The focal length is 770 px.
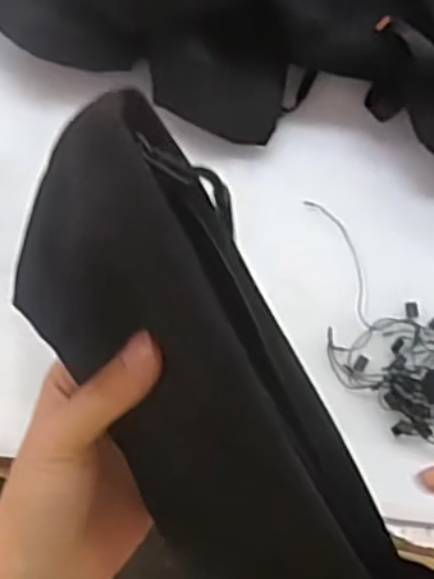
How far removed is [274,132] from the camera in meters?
0.550

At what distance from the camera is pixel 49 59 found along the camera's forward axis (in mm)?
531

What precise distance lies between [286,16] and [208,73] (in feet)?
0.191

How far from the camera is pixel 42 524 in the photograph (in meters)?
0.281

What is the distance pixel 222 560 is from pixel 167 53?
0.350 m

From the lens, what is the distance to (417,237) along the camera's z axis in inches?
21.28

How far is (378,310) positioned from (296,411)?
279 millimetres

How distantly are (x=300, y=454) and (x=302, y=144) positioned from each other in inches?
13.12

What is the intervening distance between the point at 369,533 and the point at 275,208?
0.307 m

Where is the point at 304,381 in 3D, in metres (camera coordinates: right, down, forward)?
(0.028, 0.031, 0.257)

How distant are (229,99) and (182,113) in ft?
0.107

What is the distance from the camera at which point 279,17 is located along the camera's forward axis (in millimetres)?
518

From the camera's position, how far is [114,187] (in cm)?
23.0

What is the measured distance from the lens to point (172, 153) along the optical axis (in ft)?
0.768

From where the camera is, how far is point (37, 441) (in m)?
0.285

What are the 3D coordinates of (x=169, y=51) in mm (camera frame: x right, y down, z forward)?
(-33, -150, 518)

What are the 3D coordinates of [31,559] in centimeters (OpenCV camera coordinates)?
(-7.2, 10.6, 28.5)

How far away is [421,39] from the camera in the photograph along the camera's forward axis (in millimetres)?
513
